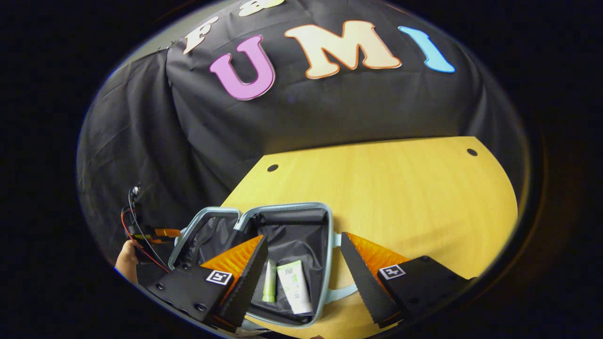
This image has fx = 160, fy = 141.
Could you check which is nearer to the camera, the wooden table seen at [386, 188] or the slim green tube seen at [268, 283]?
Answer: The slim green tube
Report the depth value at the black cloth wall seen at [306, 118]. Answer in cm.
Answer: 55.3 centimeters
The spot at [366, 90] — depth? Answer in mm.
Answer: 422 millimeters
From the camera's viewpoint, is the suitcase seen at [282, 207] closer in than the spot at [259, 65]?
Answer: Yep
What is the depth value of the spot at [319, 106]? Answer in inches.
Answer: 20.0 inches
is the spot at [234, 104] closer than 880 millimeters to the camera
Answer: Yep
